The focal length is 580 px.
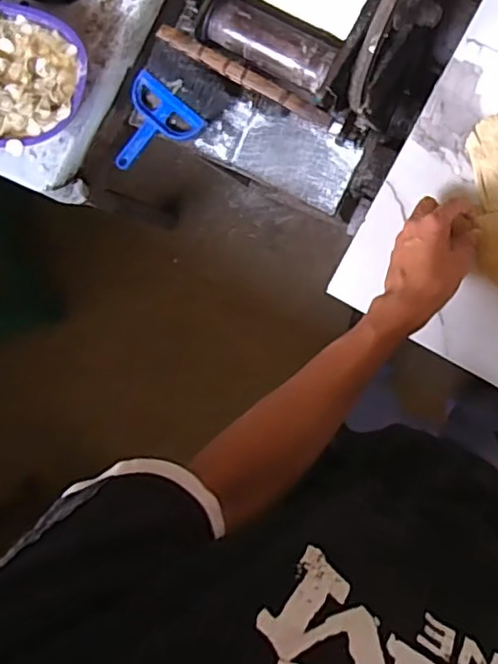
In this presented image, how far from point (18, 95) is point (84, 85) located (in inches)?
3.84

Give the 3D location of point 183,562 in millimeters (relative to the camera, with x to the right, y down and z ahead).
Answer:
(-30, 112, 333)

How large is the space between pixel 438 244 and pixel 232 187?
41.05 inches

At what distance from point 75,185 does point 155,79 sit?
0.246 meters

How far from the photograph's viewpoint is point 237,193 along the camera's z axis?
149.9 centimetres

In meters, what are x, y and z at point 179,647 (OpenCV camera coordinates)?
(-0.027, 0.131, 0.290)

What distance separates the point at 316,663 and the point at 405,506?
14.9cm

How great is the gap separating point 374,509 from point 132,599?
171 millimetres

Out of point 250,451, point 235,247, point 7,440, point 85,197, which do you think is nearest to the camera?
point 250,451

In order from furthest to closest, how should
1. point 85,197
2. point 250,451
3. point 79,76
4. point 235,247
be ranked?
point 235,247
point 85,197
point 79,76
point 250,451

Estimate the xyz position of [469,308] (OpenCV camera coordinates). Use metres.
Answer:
(0.233, -0.027, 0.594)

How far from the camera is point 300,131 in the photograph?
2.775ft

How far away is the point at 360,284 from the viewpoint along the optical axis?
62.7cm

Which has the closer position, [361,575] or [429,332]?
[361,575]

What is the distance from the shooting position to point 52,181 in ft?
3.187

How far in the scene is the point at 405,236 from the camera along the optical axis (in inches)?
21.32

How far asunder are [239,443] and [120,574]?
0.161 metres

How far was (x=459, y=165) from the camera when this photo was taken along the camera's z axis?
0.584 m

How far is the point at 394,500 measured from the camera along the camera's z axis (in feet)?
1.415

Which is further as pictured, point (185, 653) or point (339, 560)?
point (339, 560)

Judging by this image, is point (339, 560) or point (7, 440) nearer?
point (339, 560)

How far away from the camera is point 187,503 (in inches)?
15.64

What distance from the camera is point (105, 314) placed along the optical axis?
1.834 metres
